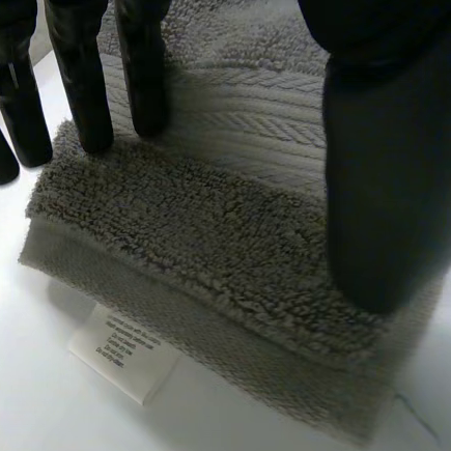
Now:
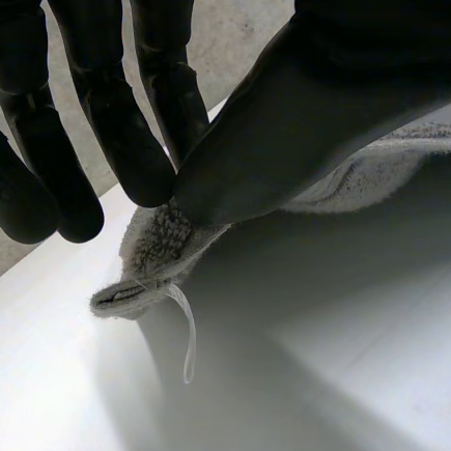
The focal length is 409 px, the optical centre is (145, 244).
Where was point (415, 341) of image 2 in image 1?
[93, 425]
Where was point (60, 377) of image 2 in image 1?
out of view
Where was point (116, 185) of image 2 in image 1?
out of view
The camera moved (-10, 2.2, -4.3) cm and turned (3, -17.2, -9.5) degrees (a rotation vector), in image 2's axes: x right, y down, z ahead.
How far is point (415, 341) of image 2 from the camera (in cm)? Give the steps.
Match in image 1: (93, 425)
Lens distortion: small
Without the rotation = (93, 425) rotated by (-3, 17.2, 9.5) degrees = (185, 449)
Disparity in x = 185 - 415 = -230 px
Pixels from centre = 185 - 145 = 40 px
Depth = (focal length * move right - pixels from centre * move ahead) / disparity = (409 * (-10) - 40 * (-4.3)) / (-230) = (-4090 - (-172)) / (-230) = -3918 / (-230) = 17.0 cm
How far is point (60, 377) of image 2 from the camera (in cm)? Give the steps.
Match in image 1: out of view, so can't triangulate
Depth: about 30.5 cm
